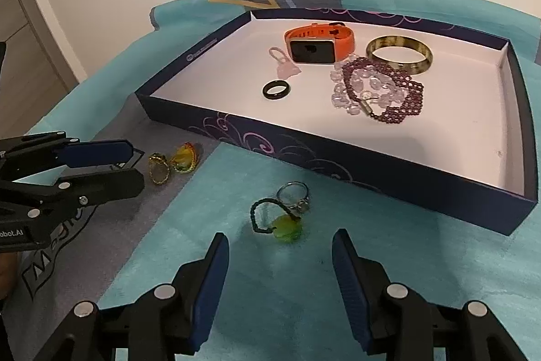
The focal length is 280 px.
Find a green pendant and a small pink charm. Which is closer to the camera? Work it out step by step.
Green pendant: at (286, 228), depth ≈ 13.6 cm
Small pink charm: at (286, 69), depth ≈ 24.3 cm
Depths: 13.6 < 24.3
Closer to the camera: green pendant
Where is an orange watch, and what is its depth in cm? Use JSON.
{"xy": [312, 44], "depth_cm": 22.7}
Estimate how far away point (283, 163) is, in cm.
17.3
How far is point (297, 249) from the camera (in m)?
0.135
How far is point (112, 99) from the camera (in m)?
0.308
